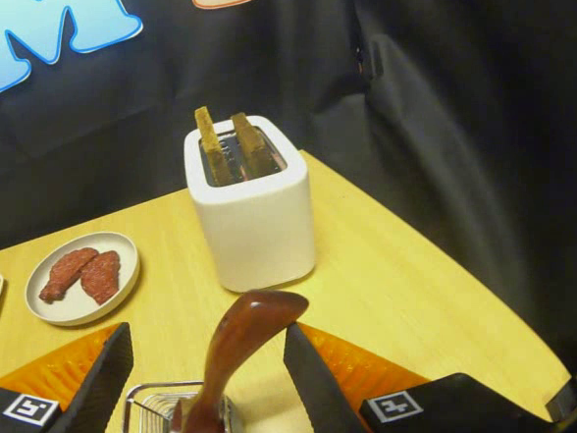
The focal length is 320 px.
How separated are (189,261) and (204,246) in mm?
36

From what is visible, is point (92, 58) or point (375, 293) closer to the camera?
point (375, 293)

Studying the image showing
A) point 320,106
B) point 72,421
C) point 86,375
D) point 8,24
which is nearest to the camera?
point 72,421

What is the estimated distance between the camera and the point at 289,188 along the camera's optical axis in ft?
0.945

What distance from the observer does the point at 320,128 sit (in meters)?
0.771

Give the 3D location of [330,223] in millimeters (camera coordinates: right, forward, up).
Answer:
(62, 460, -12)

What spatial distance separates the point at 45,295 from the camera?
1.121 ft

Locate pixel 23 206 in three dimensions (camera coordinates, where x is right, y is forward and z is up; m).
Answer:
(-0.558, 0.497, 0.016)

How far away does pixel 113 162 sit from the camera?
0.568 meters

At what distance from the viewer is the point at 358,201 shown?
1.619 feet

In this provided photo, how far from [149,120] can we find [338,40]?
0.506m

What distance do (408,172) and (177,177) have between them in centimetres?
55.5

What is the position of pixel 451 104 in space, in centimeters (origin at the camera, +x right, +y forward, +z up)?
(39.2, 60.9, 27.0)

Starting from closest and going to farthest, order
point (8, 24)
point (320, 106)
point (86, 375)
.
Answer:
1. point (86, 375)
2. point (8, 24)
3. point (320, 106)

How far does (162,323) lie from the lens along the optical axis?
32.7 cm

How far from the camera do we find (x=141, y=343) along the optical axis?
0.302 meters

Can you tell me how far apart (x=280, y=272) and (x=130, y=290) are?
0.195 meters

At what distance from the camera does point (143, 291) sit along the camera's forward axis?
1.223 ft

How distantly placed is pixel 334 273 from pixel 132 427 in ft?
0.967

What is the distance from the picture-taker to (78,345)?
0.098 m

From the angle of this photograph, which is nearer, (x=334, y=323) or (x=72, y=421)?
(x=72, y=421)

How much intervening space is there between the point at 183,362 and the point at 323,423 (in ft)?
0.802

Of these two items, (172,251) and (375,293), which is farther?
(172,251)
